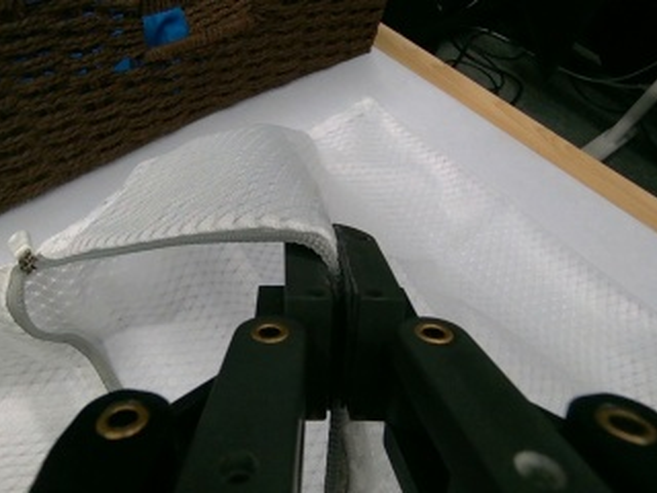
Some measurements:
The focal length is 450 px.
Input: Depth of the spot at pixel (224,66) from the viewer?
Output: 12.0 inches
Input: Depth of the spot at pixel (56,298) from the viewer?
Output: 8.5 inches
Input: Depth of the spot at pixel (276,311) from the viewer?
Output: 3.6 inches
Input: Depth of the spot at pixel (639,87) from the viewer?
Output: 63.0 inches
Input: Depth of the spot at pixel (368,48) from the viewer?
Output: 16.2 inches
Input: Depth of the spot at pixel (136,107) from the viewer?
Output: 10.7 inches
